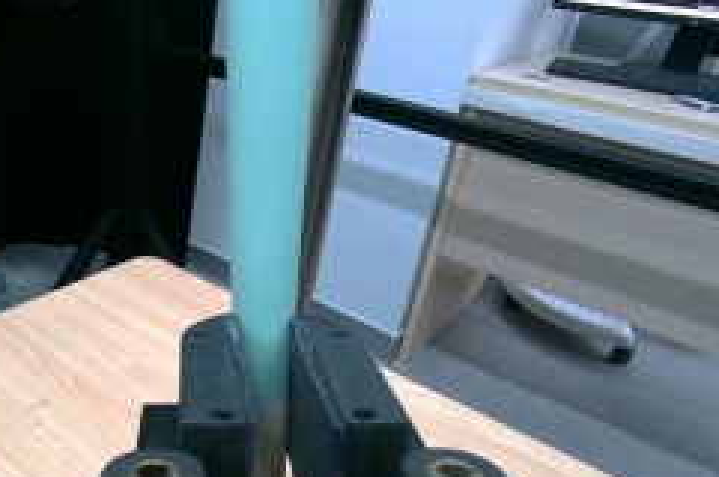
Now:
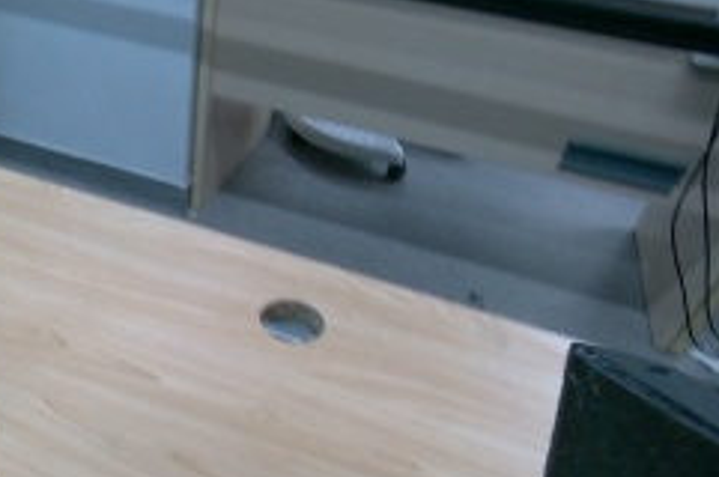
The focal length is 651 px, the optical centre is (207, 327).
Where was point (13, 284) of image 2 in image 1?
hidden
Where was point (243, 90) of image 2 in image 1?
[474, 257]
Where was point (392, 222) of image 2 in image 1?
[615, 408]
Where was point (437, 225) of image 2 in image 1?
[669, 420]
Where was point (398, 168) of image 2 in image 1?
[624, 351]
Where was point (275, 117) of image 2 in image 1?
[491, 280]
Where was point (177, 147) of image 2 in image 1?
[397, 299]
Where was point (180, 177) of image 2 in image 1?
[394, 327]
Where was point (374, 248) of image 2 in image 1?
[593, 434]
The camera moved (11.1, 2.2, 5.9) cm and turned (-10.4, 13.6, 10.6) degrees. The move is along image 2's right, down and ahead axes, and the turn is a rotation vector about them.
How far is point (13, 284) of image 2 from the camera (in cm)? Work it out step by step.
Same point in image 1: hidden, so can't triangulate
Depth ≈ 50.1 cm
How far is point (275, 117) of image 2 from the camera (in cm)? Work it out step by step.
Same point in image 1: (491, 280)
Lens distortion: small
With the camera's turn undone = (491, 280) rotated by (10.4, -13.6, -10.6) degrees = (305, 129)
Shift in x = 305 - 275 = 30 px
Pixels from centre = 305 - 207 = 98 px
Depth = (focal length · move right - pixels from centre · move ahead) / shift = (651 · 11.1 - 98 · 5.9) / 30 = (7226.1 - 578.2) / 30 = 6647.9 / 30 = 221.6 cm
